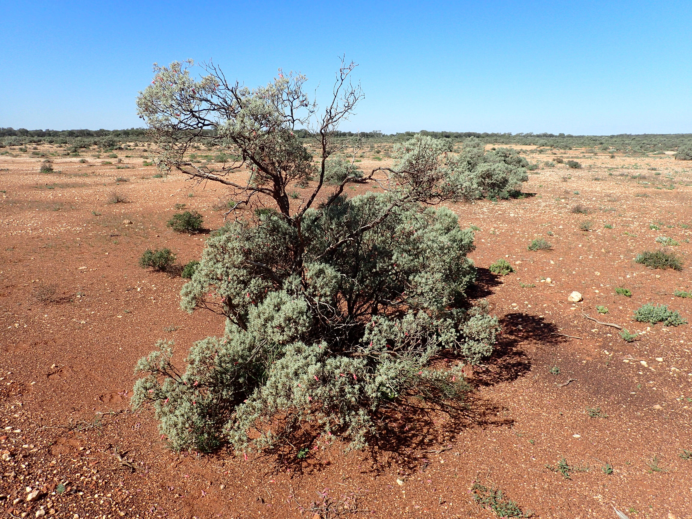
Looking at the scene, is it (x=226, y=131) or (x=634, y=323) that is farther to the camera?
(x=634, y=323)

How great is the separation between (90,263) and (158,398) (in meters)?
8.24

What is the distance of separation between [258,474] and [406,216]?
5.05m

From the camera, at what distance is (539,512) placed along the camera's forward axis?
166 inches

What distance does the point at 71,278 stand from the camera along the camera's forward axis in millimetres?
9953

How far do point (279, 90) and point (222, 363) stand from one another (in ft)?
13.7

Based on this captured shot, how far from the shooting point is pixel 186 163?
5.16 m

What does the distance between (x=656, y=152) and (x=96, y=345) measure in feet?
206

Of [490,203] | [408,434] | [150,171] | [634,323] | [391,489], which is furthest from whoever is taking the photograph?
[150,171]

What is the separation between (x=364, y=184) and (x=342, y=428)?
71.9 ft

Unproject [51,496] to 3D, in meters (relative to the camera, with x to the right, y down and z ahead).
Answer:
(-3.60, 2.89, 4.21)

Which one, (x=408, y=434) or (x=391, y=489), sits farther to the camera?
(x=408, y=434)

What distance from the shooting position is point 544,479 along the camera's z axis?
15.2 feet

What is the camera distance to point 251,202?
741 cm

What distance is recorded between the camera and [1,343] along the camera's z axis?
277 inches

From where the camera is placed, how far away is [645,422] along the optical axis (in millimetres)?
5527

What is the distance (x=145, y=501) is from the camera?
170 inches

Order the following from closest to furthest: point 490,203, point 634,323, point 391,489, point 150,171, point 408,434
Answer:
point 391,489
point 408,434
point 634,323
point 490,203
point 150,171

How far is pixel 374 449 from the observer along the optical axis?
5184 mm

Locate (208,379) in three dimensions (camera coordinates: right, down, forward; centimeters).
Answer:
(-207, 180, 520)

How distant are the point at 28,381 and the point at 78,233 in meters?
9.24

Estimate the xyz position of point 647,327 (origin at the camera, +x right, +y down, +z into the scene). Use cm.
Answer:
(694, 156, 793)

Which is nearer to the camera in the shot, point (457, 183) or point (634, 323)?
point (457, 183)
